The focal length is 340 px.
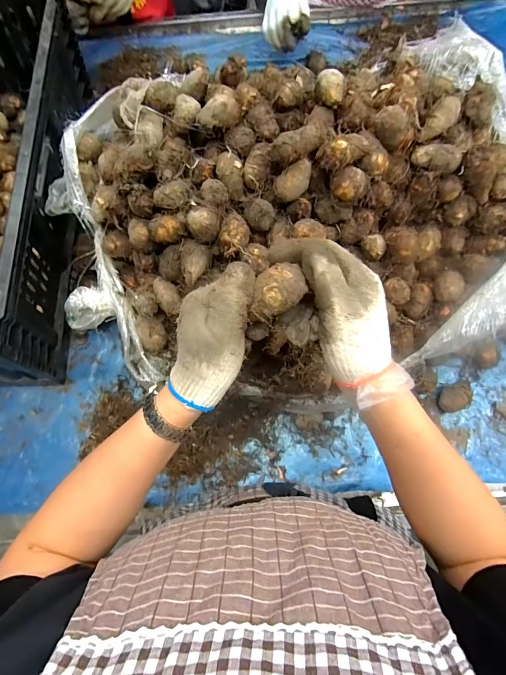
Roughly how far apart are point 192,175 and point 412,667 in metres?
0.480

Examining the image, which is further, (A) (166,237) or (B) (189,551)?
(A) (166,237)

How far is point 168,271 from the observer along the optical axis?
0.462 m

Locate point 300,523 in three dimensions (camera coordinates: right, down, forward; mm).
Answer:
(41, 158, 289)

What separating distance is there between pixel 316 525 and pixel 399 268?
13.17 inches

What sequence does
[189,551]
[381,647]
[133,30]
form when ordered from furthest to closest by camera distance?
[133,30] > [189,551] > [381,647]

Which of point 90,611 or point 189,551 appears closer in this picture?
point 90,611

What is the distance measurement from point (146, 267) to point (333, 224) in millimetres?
263

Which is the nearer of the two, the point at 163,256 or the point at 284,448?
the point at 163,256

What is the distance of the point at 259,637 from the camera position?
0.192 metres

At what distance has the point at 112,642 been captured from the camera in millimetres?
191

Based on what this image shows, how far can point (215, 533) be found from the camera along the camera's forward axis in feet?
0.896

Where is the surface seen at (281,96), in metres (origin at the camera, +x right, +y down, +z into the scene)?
(0.033, -0.284, 0.401)

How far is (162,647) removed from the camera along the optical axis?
0.187 meters

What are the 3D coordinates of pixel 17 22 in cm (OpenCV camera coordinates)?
(-39.2, -52.4, 56.6)

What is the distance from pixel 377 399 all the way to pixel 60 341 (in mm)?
517

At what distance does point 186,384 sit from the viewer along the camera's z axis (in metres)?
0.290

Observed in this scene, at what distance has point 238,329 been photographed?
0.890ft

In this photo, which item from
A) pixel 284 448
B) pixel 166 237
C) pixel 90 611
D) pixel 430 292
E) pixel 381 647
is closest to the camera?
pixel 381 647

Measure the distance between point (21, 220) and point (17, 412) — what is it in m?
0.323

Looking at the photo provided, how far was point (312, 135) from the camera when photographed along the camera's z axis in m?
0.378

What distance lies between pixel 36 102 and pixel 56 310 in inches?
11.84

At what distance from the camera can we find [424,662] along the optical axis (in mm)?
184
